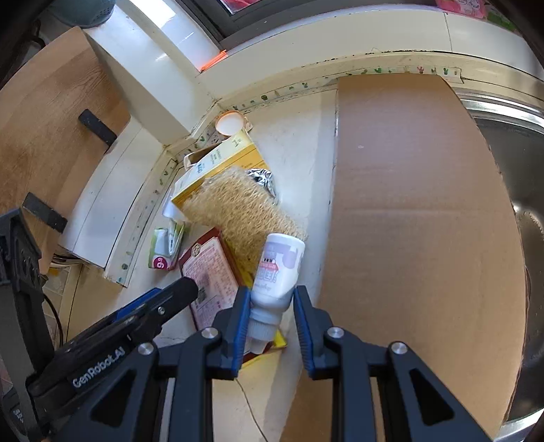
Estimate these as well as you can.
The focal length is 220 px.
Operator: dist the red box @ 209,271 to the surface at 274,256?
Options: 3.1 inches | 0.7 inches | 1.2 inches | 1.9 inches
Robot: 3.1 inches
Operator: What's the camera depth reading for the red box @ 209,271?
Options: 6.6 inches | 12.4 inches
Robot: 6.6 inches
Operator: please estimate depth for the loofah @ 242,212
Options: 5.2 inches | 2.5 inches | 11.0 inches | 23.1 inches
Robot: 5.2 inches
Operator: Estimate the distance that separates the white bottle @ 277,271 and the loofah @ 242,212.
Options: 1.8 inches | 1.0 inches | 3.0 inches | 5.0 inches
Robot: 1.8 inches
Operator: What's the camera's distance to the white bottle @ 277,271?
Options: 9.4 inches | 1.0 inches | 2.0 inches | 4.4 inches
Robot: 4.4 inches
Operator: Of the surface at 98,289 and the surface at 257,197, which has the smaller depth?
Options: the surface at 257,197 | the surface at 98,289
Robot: the surface at 257,197
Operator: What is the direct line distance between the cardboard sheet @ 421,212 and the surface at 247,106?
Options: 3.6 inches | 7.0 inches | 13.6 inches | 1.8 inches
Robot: 13.6 inches
